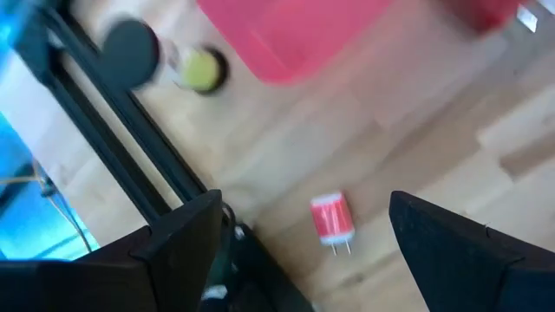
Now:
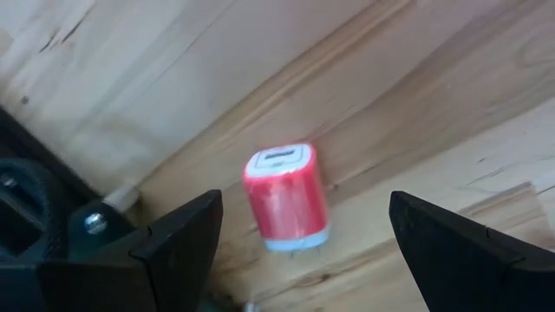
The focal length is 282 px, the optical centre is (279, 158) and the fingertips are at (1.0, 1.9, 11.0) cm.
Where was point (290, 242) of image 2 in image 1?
[333, 237]
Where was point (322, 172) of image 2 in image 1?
[349, 205]
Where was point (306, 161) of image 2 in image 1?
[338, 196]
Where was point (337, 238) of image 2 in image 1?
[364, 248]
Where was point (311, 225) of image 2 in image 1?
[343, 227]
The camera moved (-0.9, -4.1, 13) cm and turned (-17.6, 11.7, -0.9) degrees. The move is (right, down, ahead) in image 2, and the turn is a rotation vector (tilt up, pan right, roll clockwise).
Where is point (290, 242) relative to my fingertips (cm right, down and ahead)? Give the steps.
In image 1: (333, 237)
Lens distortion: small
Without the rotation = (333, 237) rotated by (17.6, -11.7, 0.9) degrees = (273, 148)
Shift in y = 148 - 242 = -94 px
Pixels from centre = 148 - 158 = -10 px
Depth = (focal length × move down - pixels from centre × move ahead) / shift = (282 × (-4.1) - (-10) × 13) / (-94) = (-1156.2 - (-130)) / (-94) = -1026.2 / (-94) = 10.9 cm
Right of the camera = (x - centre x) × depth / focal length = (290 - 279) × 10.9 / 282 = 0.4 cm
Down from the camera = (y - centre y) × depth / focal length = (242 - 158) × 10.9 / 282 = 3.2 cm
Offset = (right, down, depth) - fingertips = (0.4, 3.2, 10.9) - (1.0, 1.9, 11.0) = (-0.6, 1.3, -0.1) cm
Between the fingers? maybe
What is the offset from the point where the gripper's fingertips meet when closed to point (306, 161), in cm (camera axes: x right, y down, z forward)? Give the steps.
In image 1: (338, 196)
Lens distortion: small
Without the rotation = (338, 196) rotated by (17.6, -11.7, 0.9) degrees = (279, 109)
Shift in y = 109 - 161 = -52 px
Pixels from centre = 109 - 158 = -49 px
Depth = (focal length × move down - pixels from centre × move ahead) / shift = (282 × (-4.1) - (-49) × 13) / (-52) = (-1156.2 - (-637)) / (-52) = -519.2 / (-52) = 10.0 cm
Right of the camera = (x - centre x) × depth / focal length = (306 - 279) × 10.0 / 282 = 1.0 cm
Down from the camera = (y - centre y) × depth / focal length = (161 - 158) × 10.0 / 282 = 0.1 cm
Offset = (right, down, depth) - fingertips = (1.0, 0.1, 10.0) - (1.0, 1.9, 11.0) = (0.0, -1.8, -1.0) cm
Between the fingers? no
